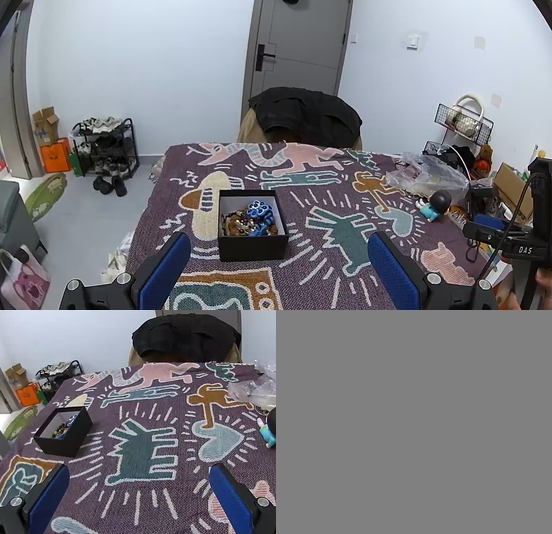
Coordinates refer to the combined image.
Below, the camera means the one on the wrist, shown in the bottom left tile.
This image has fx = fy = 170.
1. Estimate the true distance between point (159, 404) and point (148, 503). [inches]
10.3 in.
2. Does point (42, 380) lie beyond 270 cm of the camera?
Nope.
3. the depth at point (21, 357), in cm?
202.5 cm.
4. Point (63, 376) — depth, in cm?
192.6 cm.
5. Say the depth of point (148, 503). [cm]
25.4 cm.
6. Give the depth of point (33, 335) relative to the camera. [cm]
177.4 cm.
